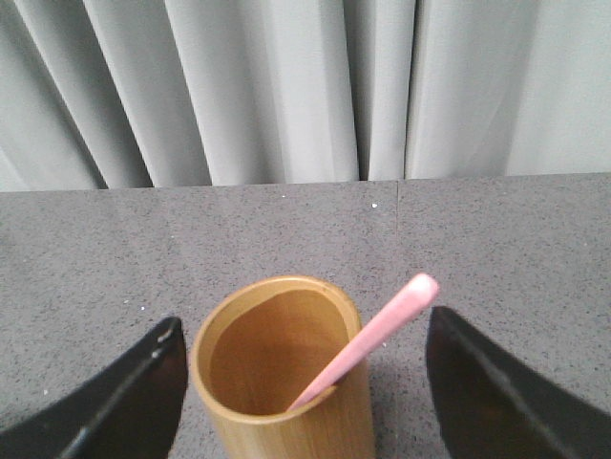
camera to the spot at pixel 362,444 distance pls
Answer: 0.230 meters.
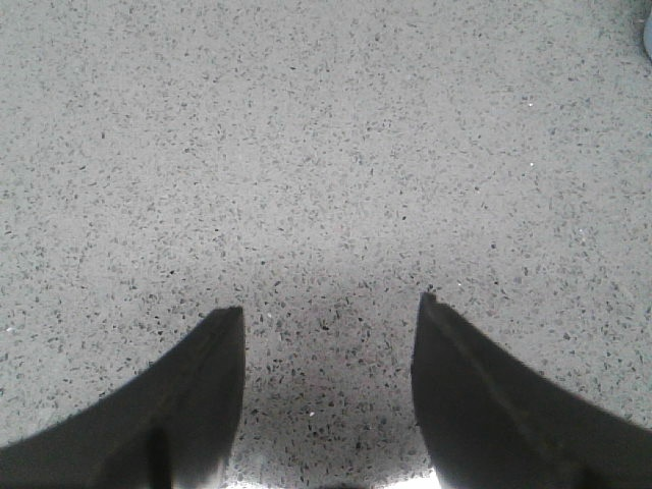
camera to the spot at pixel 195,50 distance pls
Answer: 0.305 meters.
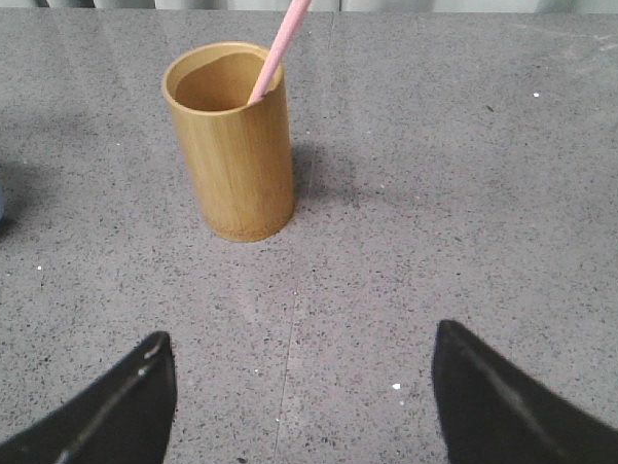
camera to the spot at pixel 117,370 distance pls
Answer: 0.093 meters.
